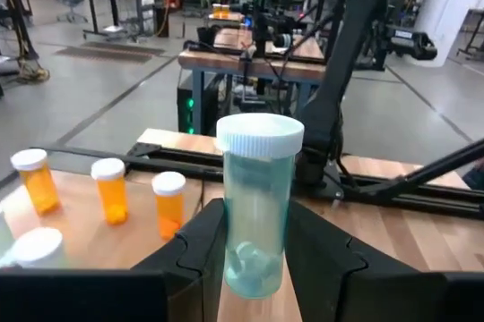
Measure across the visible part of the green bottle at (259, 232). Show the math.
Physical span ≈ 6.5 cm
Endpoints: (259, 113), (259, 298)
Span in the image = 298 - 113 = 185 px
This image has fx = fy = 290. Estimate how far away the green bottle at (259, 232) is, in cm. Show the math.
Distance = focal length * physical span / span in the image = 290 * 6.5 / 185 = 10.2 cm
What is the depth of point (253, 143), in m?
0.083
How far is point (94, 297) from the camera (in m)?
0.035
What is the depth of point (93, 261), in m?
0.240
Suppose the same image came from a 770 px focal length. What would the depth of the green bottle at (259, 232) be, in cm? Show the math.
Distance = focal length * physical span / span in the image = 770 * 6.5 / 185 = 27.1 cm
